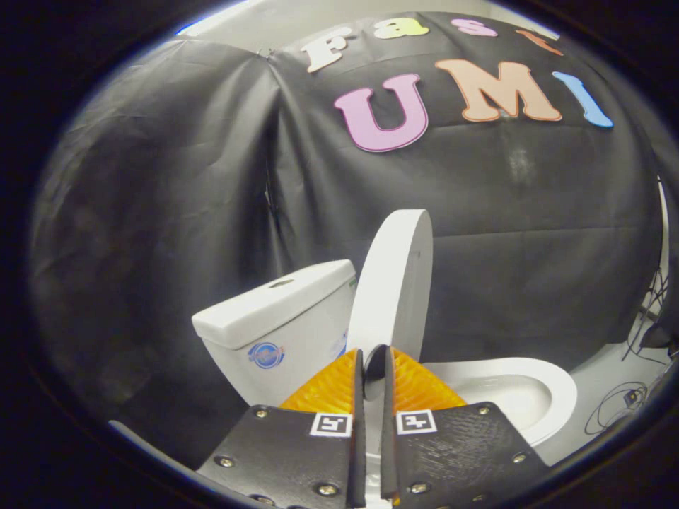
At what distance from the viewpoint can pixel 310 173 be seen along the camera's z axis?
0.803 m

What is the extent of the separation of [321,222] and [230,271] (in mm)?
370

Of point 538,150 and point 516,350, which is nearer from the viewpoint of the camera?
point 538,150

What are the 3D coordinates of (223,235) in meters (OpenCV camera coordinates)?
(-0.336, -0.066, 0.611)

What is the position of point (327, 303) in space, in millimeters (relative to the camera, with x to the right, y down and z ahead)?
(-21, 94, 383)

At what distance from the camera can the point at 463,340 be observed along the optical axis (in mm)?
663

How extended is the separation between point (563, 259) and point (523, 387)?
0.439 meters

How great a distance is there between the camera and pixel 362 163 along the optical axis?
2.390 ft

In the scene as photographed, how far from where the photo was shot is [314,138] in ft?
2.583

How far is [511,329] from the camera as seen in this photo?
563 millimetres

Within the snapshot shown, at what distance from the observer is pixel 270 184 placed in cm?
79.1

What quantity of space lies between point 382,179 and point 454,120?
329 mm

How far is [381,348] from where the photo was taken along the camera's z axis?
0.128 meters

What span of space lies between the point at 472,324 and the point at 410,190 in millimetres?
537

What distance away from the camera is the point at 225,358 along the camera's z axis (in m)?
0.248

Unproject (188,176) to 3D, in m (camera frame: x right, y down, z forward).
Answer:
(-0.461, -0.267, 0.548)

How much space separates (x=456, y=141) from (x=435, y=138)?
0.067 metres

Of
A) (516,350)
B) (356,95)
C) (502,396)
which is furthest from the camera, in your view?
(356,95)

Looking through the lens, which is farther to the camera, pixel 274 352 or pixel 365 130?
pixel 365 130

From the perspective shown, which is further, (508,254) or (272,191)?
(272,191)

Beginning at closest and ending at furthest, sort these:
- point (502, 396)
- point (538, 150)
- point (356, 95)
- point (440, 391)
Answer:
point (440, 391)
point (502, 396)
point (538, 150)
point (356, 95)

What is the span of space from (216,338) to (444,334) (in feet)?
2.350

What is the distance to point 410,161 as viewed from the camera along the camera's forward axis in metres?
0.642
